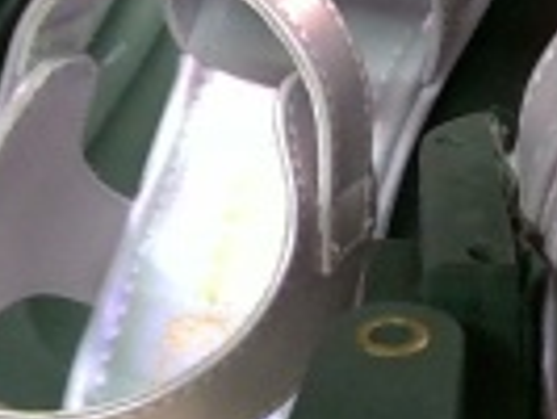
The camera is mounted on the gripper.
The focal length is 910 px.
Of the surface at (228, 14) and the surface at (446, 341), the one sitting further away is the surface at (228, 14).
The surface at (232, 81) is at a depth of 8 inches.
Of the surface at (190, 115) and the surface at (56, 6), the lower depth value goes to the surface at (56, 6).
From where the picture was taken, the surface at (198, 152) is about 8 inches away.
